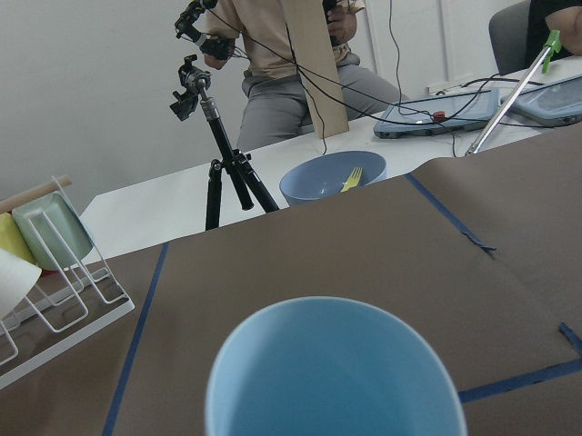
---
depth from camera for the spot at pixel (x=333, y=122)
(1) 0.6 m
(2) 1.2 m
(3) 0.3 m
2

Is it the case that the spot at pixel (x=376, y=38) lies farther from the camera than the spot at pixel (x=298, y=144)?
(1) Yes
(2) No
1

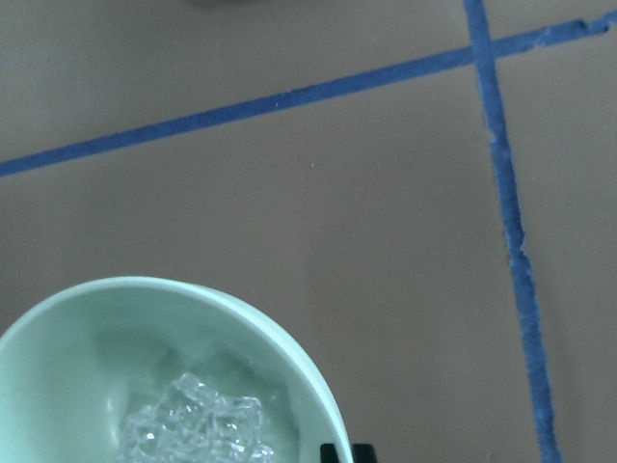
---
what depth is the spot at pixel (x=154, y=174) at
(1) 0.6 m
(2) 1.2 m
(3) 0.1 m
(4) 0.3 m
4

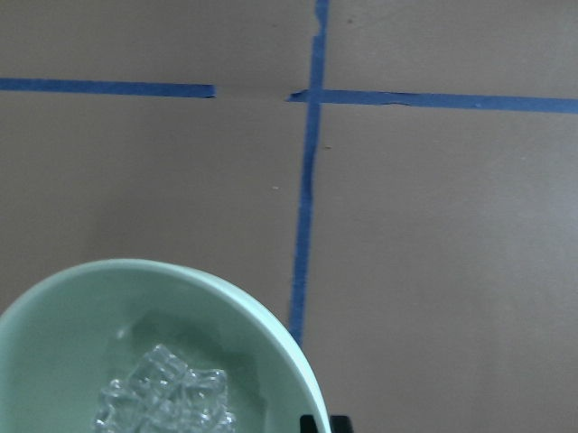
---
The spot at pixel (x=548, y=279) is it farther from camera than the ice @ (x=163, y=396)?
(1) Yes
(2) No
1

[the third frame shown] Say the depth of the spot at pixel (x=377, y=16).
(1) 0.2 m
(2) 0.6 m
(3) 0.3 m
3

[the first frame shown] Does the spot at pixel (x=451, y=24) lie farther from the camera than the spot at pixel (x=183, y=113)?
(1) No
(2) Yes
2

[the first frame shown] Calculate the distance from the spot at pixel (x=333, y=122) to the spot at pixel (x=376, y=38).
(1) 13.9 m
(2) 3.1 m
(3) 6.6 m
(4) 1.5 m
4

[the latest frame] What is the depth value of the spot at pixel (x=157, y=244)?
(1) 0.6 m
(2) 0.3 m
2

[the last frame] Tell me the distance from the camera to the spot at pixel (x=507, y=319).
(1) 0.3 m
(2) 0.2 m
1

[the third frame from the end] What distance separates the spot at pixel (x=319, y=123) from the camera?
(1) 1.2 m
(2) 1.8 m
1

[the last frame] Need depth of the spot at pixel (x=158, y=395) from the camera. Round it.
0.2 m.

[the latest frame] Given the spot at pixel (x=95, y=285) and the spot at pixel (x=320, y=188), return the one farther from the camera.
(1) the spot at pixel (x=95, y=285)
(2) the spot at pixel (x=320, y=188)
2

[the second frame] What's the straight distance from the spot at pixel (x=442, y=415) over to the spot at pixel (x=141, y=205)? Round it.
0.2 m.

